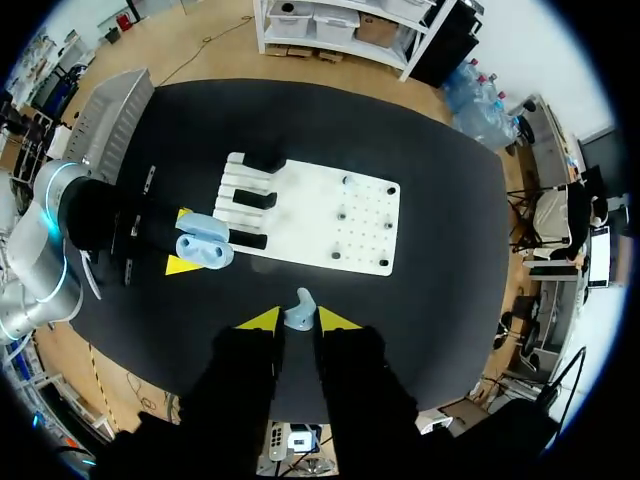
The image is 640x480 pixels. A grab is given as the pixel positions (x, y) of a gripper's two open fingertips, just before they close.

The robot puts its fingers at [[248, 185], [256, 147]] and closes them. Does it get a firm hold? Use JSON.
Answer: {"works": true}

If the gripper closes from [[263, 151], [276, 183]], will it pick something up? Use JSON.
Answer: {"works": true}

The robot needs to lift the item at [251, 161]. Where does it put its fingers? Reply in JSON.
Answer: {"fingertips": [[263, 185], [266, 150]]}

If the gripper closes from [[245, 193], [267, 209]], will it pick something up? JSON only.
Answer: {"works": false, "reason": "too_narrow"}

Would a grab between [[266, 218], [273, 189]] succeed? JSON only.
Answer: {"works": true}

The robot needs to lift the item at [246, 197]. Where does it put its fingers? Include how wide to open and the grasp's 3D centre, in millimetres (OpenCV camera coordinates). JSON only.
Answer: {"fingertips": [[253, 215], [259, 188]], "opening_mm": 42, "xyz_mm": [-76, -48, 307]}

